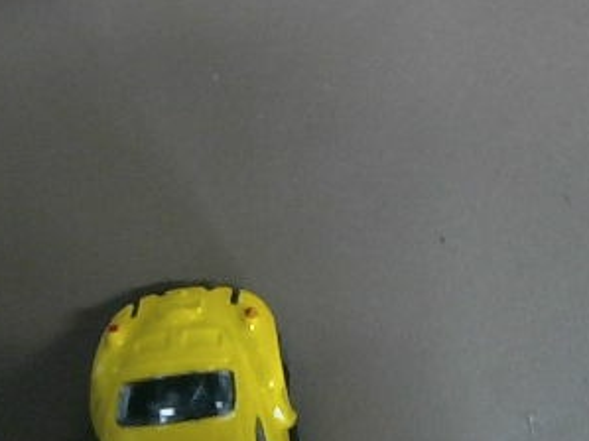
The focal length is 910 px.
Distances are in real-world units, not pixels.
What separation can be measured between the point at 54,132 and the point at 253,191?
53 mm

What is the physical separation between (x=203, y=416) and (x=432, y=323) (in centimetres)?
6.4

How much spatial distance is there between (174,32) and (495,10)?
82 mm

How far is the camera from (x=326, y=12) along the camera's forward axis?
230 mm

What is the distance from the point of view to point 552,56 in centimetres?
22.6

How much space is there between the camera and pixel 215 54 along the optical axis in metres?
0.233

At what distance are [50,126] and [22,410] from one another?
0.074 metres

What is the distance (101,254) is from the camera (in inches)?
9.39

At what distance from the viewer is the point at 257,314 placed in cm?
22.1

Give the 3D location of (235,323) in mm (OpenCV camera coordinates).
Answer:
(-14, 24, 218)

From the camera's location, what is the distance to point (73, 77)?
0.236m

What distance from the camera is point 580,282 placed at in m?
0.229

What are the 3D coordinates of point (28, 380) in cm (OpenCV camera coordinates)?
(-6.8, 4.1, 24.2)

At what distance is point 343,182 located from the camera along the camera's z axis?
232mm

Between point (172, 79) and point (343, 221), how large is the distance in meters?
0.057

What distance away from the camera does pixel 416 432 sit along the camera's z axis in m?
0.235

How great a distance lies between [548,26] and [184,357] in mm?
121

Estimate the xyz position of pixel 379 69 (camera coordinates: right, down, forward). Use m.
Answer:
(0.022, -0.038, 0.230)
